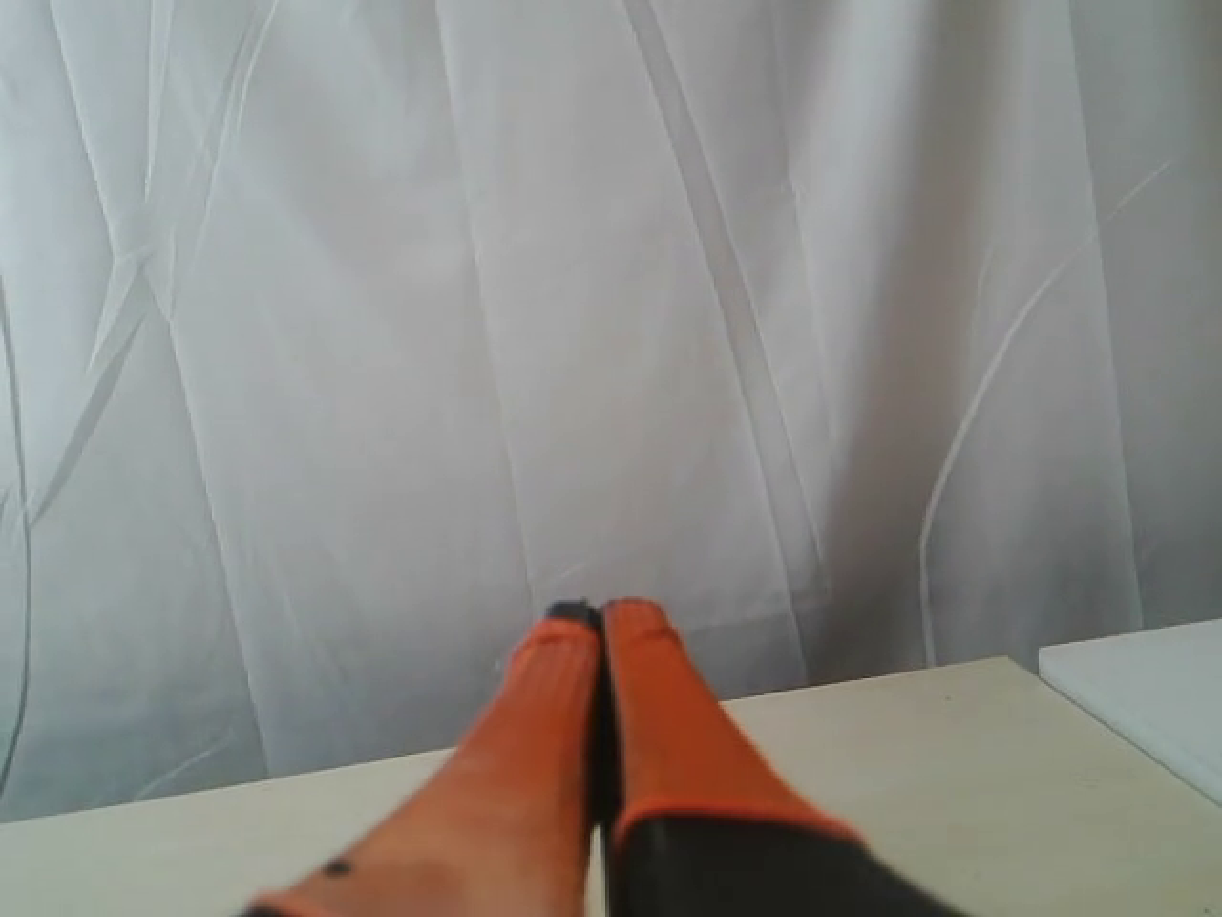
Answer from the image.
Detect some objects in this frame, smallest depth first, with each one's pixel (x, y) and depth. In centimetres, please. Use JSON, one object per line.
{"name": "white board", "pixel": [1161, 690], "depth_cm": 61.0}
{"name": "white curtain", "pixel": [348, 344], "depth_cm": 75.0}

